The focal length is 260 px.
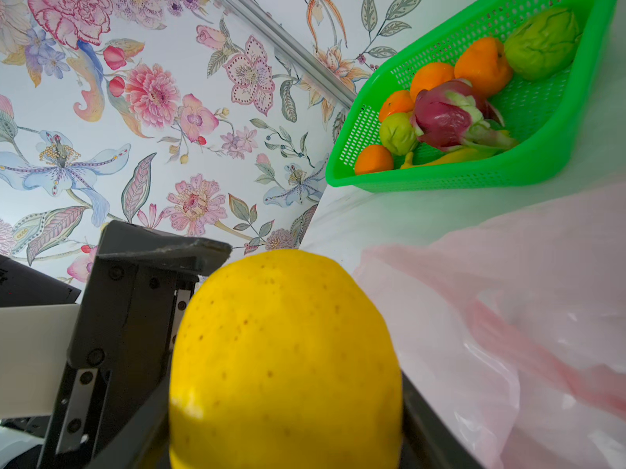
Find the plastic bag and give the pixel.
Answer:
(545, 292)

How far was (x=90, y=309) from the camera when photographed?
12.2 centimetres

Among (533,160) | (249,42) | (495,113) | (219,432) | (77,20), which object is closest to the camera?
(219,432)

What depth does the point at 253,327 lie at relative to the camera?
0.066 metres

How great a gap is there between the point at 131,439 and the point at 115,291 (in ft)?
0.324

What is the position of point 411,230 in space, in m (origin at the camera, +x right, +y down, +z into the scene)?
(0.154, -0.008, 0.444)

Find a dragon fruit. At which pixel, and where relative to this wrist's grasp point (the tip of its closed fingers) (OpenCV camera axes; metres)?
(444, 116), offset (0.187, -0.197, 0.277)

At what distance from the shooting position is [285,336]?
0.066 metres

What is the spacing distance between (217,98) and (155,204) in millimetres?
294

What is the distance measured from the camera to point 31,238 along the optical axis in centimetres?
48.7

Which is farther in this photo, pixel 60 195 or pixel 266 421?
pixel 60 195

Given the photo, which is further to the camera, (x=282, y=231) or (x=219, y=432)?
(x=282, y=231)

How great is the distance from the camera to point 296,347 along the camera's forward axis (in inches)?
2.56

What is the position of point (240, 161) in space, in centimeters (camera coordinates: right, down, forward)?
(-19.9, -18.5, 67.8)

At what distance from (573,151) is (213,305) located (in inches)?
15.99

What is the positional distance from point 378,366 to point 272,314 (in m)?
0.031

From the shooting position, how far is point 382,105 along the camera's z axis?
1.895ft

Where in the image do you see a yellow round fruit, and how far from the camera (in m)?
(281, 348), 0.064 m

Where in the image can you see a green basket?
[484, 176]

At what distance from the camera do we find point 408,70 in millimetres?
513

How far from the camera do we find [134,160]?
559 millimetres
